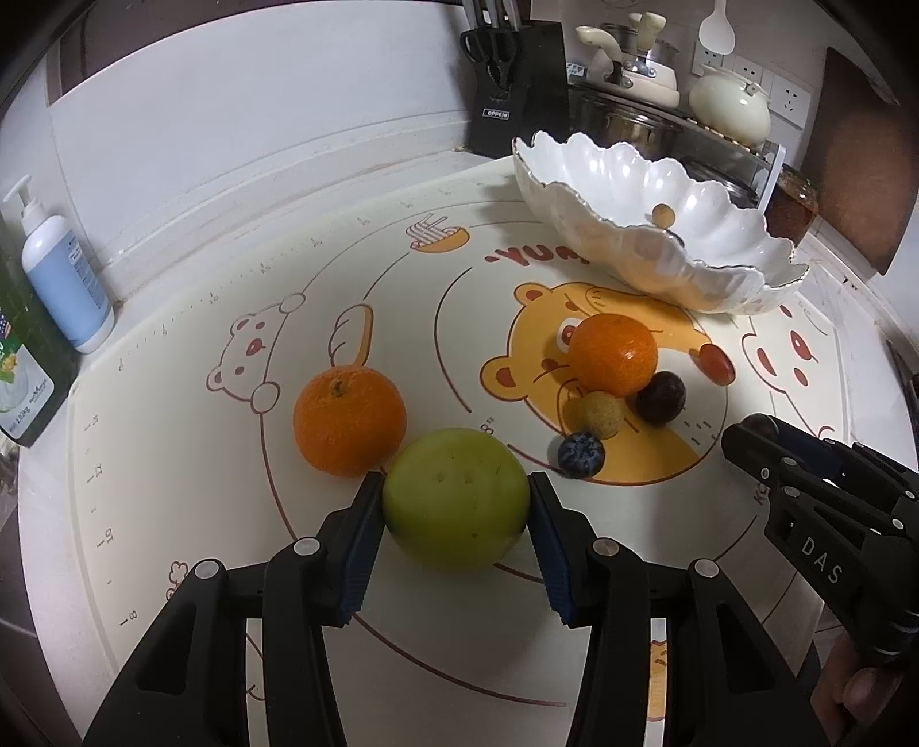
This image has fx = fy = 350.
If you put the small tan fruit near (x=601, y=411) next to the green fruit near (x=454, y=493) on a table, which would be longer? green fruit
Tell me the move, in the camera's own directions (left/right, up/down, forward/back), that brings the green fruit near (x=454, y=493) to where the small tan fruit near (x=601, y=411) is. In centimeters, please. right by 7, up by 2, forward by 6
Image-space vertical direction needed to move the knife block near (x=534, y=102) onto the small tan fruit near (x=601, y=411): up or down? down
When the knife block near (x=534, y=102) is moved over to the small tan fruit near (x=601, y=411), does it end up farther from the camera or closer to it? closer
